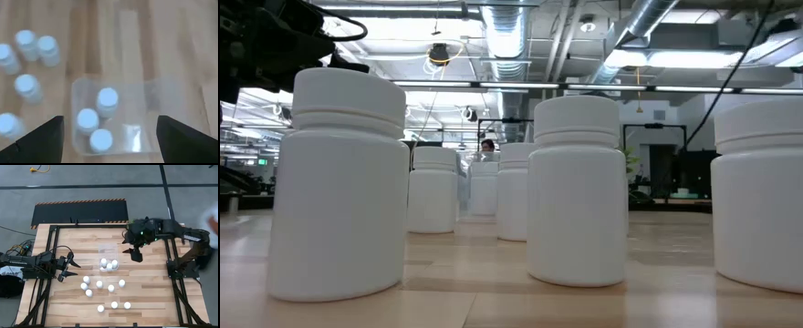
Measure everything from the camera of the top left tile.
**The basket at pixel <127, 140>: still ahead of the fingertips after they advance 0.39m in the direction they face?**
No

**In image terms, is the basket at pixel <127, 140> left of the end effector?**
No

